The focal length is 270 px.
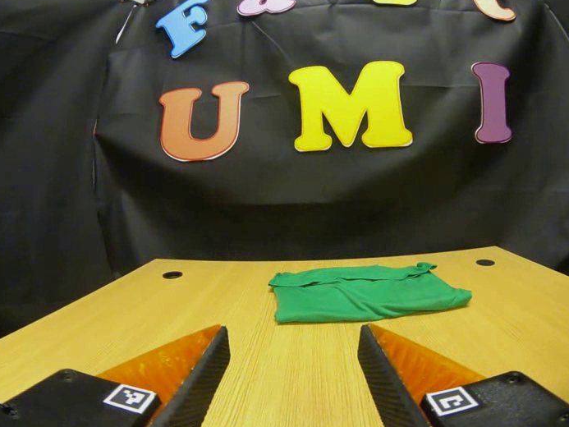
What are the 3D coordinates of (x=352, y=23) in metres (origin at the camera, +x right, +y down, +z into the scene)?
(0.193, -0.661, 0.586)

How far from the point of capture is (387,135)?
25.90 inches

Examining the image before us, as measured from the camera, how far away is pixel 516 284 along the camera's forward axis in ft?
1.178

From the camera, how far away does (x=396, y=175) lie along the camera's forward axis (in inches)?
26.88

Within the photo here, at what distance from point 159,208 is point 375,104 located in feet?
2.494

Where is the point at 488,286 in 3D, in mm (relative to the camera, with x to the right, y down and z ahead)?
(393, 169, 383)

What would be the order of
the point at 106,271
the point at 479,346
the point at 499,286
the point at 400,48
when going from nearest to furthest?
the point at 479,346 < the point at 499,286 < the point at 400,48 < the point at 106,271

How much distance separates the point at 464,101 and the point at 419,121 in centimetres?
17.9

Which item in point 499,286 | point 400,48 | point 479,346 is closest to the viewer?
point 479,346

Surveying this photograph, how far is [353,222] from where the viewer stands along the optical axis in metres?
0.729

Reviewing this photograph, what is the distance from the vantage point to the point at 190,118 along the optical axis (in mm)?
739

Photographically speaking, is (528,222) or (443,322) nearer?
(443,322)

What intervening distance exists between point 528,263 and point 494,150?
1.390 ft

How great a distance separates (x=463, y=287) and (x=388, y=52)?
73.2cm

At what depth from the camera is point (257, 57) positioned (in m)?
0.679

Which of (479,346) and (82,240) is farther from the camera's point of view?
(82,240)

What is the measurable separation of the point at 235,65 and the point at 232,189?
0.447 m

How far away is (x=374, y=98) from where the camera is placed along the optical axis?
0.640m

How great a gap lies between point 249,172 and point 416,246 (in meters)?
0.558

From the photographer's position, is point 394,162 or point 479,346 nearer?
point 479,346

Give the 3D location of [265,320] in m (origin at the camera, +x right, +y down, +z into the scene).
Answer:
(-0.034, 0.204, 0.408)

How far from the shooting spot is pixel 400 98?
630 mm

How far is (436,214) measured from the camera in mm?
692
